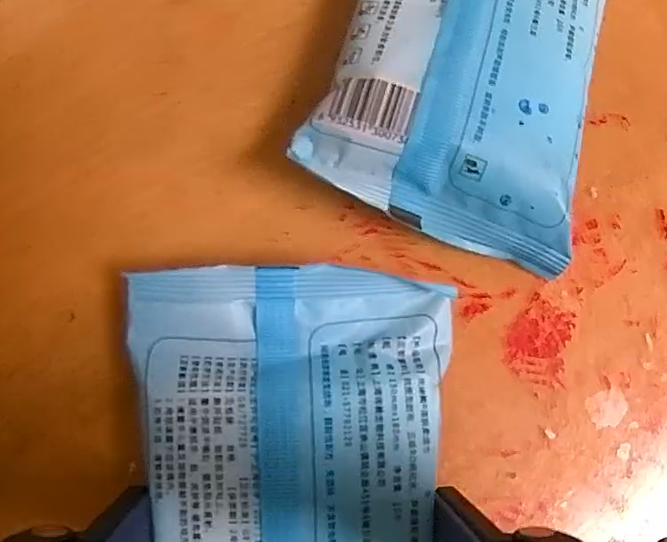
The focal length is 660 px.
Operator: Tell me the distance from the camera to the spot at [181, 191]. Measure in inches. Roughly is fine. Return JSON.
Robot: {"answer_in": 7}
Operator: Tell me the distance from the camera to the spot at [279, 501]. Measure in inches. Roughly is fine. Return JSON.
Robot: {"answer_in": 5}
Operator: Tell me the distance from the camera to the spot at [542, 272]. Measure in inches. Roughly is fine. Return JSON.
Robot: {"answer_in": 7}
